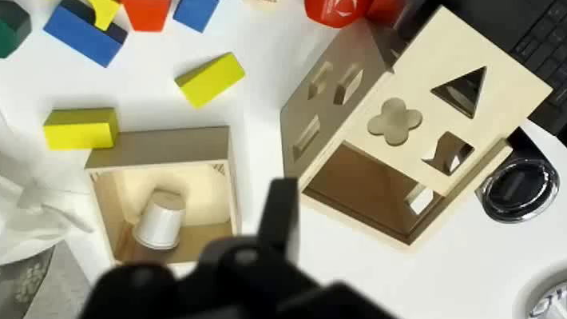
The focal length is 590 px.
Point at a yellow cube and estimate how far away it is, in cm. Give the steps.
Location: (206, 81)
Edges: (184, 95), (236, 61)
Apparent size = sqrt((236 - 184)**2 + (95 - 61)**2) = 62 px
Actual size ~ 5.9 cm
Distance from the camera = focal length * actual size / apparent size = 590 * 5.9 / 62 = 56.1 cm
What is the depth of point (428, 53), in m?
0.448
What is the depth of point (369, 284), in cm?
76.5
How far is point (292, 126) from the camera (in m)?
0.548
